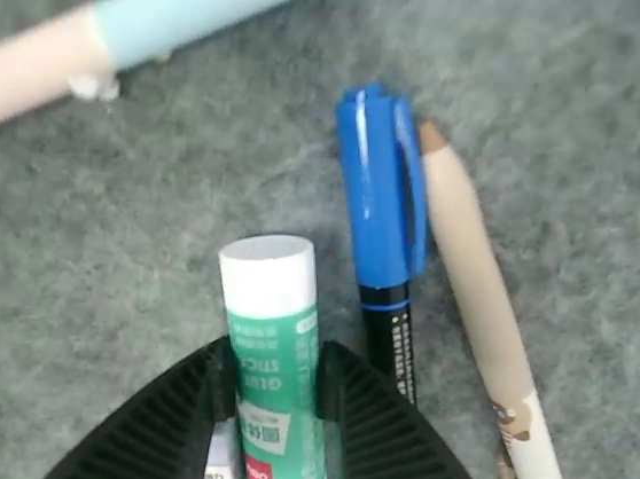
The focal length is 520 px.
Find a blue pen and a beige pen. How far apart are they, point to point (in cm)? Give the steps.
Blue pen: at (376, 128), depth ~ 10.9 cm
Beige pen: at (458, 226), depth ~ 11.8 cm
Offset across the image ~ 2.8 cm
Depth offset = 11.8 - 10.9 = 0.9 cm
Straight-line distance = sqrt(offset across the image**2 + depth offset**2) = sqrt(2.8**2 + 0.9**2) = 2.9 cm
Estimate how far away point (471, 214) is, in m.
0.117
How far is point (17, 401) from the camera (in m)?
0.133
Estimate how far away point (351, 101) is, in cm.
10.8
